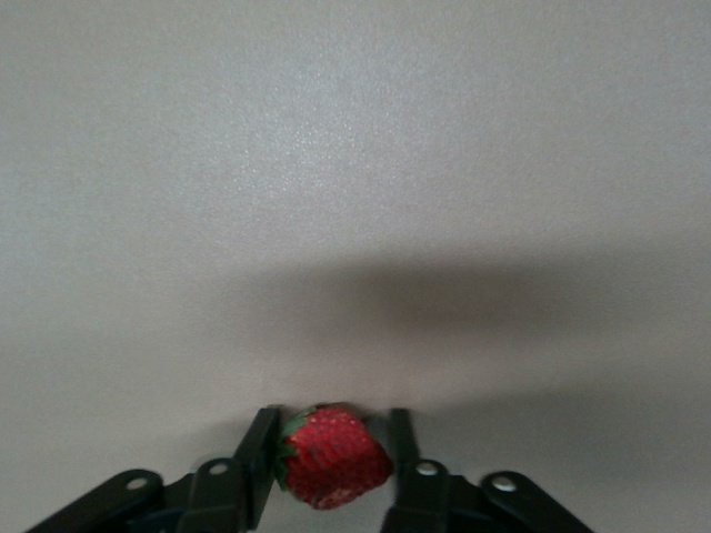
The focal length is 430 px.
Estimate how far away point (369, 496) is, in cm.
15.5
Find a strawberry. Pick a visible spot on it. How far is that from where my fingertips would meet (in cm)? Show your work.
Where the fingertips would meet: at (331, 434), depth ≈ 16.4 cm
Strawberry: at (331, 461), depth ≈ 13.2 cm
Forward = object depth − fingertip depth = 13.2 − 16.4 = -3.2 cm
Right of the fingertips ≈ 0.2 cm
Down from the fingertips ≈ -0.4 cm
Distance = √(forward² + right² + down²) = √((-3.2)² + 0.2² + (-0.4)²) = 3.2 cm
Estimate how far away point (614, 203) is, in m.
0.137
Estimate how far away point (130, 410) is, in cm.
15.9
